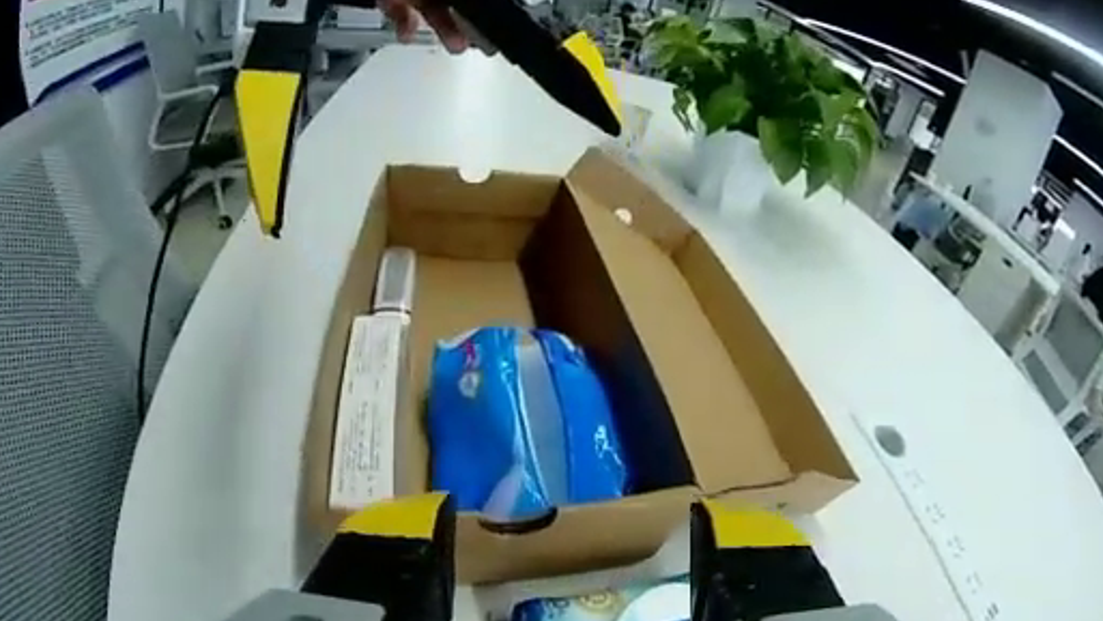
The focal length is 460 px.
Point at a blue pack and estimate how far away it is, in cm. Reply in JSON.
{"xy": [521, 424], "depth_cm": 20.7}
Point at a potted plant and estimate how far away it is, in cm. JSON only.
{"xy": [775, 112], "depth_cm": 53.0}
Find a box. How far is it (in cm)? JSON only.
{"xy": [583, 254], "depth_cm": 31.6}
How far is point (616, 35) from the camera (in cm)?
555.2
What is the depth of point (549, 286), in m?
0.372
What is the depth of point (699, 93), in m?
0.598
